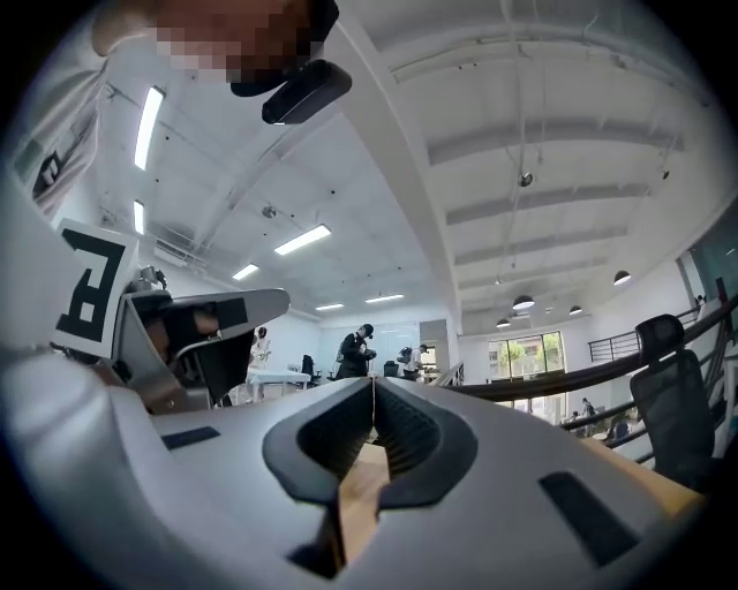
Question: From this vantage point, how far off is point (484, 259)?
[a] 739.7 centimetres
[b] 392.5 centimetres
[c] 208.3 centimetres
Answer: b

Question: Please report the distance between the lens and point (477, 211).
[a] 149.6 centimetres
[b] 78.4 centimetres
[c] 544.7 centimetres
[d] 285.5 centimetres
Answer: d

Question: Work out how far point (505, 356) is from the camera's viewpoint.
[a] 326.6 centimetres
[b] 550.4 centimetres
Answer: b

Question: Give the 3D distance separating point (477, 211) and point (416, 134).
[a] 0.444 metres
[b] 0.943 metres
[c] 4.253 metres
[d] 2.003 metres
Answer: d

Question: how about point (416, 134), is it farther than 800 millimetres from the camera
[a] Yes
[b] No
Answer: a

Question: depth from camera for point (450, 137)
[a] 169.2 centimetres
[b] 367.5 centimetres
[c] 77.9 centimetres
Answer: a

